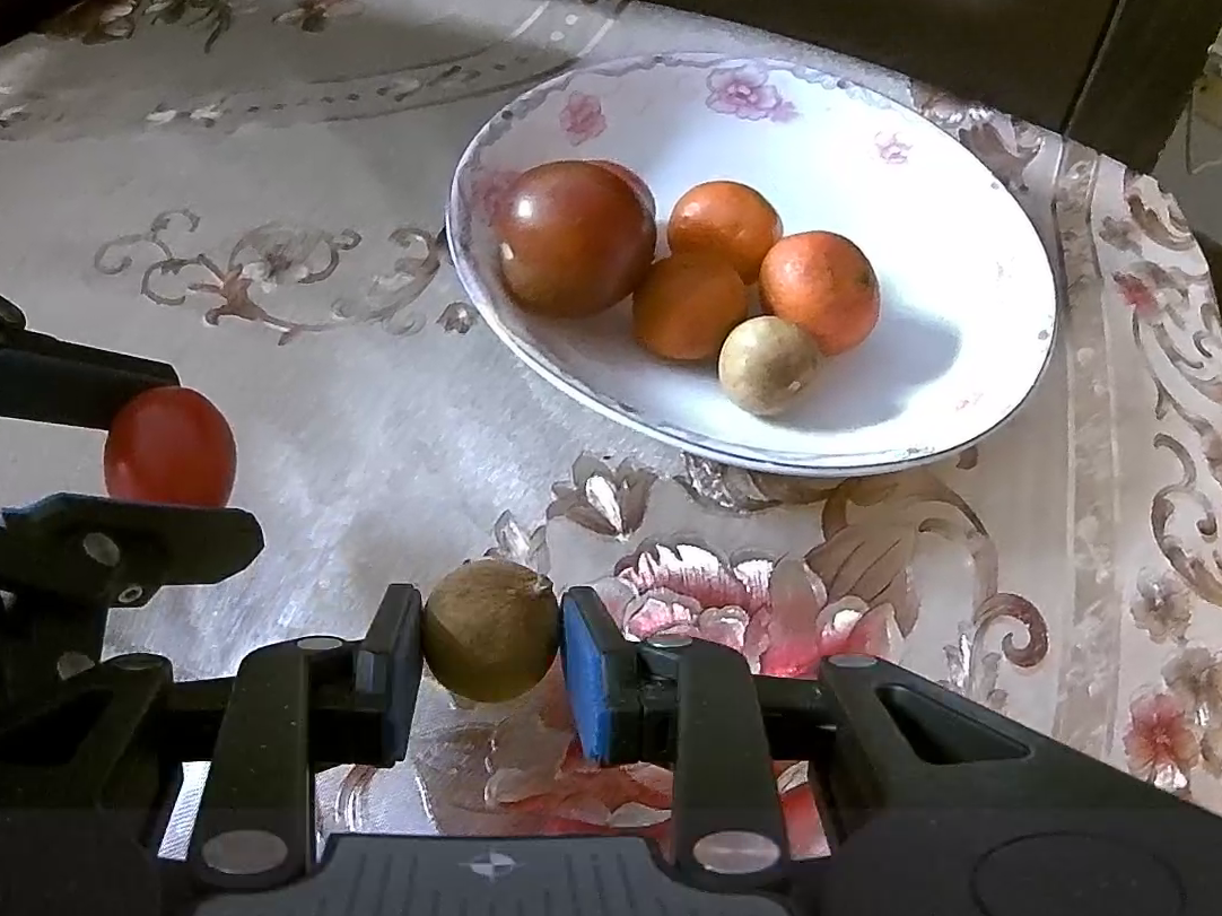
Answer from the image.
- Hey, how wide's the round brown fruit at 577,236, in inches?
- Side to side, the width of the round brown fruit at 577,236 is about 1.6 in.
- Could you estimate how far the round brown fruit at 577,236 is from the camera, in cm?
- The z-distance from the camera to the round brown fruit at 577,236 is 20.6 cm.
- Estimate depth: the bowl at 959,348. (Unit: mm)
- The bowl at 959,348 lies at roughly 222 mm from the camera.
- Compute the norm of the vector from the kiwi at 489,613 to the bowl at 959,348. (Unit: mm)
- Taking depth into account, the kiwi at 489,613 and the bowl at 959,348 are 170 mm apart.
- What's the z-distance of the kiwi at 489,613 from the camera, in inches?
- The camera is separated from the kiwi at 489,613 by 5.4 in.
